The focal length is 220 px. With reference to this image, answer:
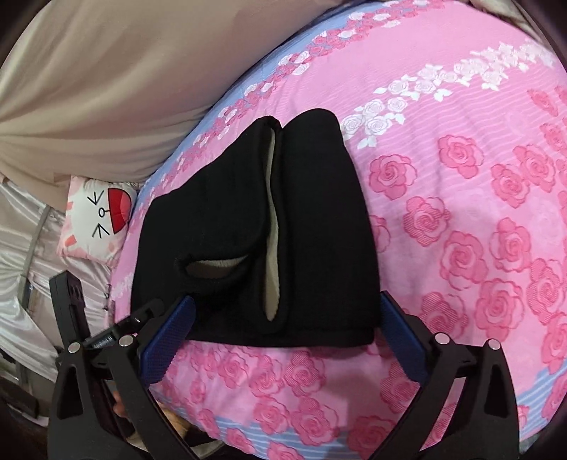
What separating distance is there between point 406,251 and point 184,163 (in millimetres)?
514

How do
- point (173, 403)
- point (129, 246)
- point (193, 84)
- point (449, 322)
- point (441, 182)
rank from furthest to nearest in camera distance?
point (129, 246), point (193, 84), point (173, 403), point (441, 182), point (449, 322)

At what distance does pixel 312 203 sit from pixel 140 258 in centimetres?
25.2

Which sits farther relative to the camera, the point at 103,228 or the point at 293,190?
the point at 103,228

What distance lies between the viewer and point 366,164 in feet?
0.495

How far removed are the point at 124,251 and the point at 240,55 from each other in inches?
29.38

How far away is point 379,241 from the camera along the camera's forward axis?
124 millimetres

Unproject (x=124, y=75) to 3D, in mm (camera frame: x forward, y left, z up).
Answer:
(292, 347, 342)

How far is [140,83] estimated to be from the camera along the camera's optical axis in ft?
1.061

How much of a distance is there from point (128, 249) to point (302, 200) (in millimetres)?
710

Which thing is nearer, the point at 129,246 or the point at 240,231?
the point at 240,231

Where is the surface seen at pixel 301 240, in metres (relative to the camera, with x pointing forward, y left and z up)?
(0.127, -0.011, -0.006)

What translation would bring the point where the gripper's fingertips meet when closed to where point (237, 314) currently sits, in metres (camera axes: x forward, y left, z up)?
(0.012, 0.032, -0.022)

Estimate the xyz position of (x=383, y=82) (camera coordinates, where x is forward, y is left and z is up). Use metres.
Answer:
(0.168, -0.104, 0.152)

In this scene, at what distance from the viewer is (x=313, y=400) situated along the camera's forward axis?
107 mm

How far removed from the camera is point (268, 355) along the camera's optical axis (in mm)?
142

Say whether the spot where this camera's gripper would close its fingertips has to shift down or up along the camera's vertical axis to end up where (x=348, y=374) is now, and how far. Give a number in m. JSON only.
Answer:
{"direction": "down", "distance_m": 0.048}

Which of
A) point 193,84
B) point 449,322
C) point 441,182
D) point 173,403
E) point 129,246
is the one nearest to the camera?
point 449,322

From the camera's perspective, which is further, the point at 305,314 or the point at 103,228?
the point at 103,228

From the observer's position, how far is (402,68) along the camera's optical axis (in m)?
0.159

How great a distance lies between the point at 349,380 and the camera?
0.332ft

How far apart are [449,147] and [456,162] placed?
0.047 feet

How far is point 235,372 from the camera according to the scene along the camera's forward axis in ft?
0.501

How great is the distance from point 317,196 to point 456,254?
9.0 cm

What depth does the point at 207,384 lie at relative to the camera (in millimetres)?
164

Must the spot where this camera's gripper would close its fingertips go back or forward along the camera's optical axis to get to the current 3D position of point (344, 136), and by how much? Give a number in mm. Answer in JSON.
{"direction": "forward", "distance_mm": 47}

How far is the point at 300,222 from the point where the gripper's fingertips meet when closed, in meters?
0.043
